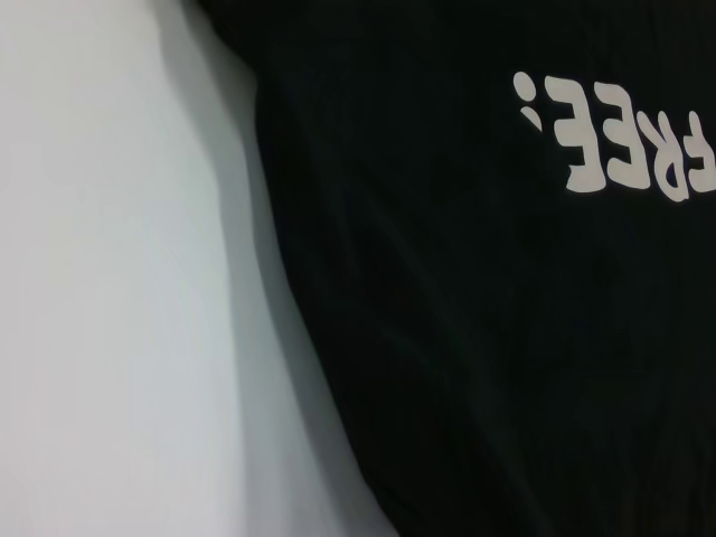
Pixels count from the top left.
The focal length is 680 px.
Looking through the camera, the spot at (120, 486) is about 161 millimeters away.
From the lens, the spot at (194, 301) is about 185 millimeters away.
The distance between the lens and the spot at (92, 290) is 170 millimeters.
The direct distance between the spot at (60, 138) and the spot at (92, 290) works out to 41 millimeters.
Measured in 3D, the distance from the spot at (659, 213) to the spot at (120, 486) is 287 millimeters.
Of the spot at (60, 138) and the spot at (431, 162), the more remote from the camera is the spot at (431, 162).
As far as I can tell, the spot at (220, 263) is 193 millimeters from the camera.
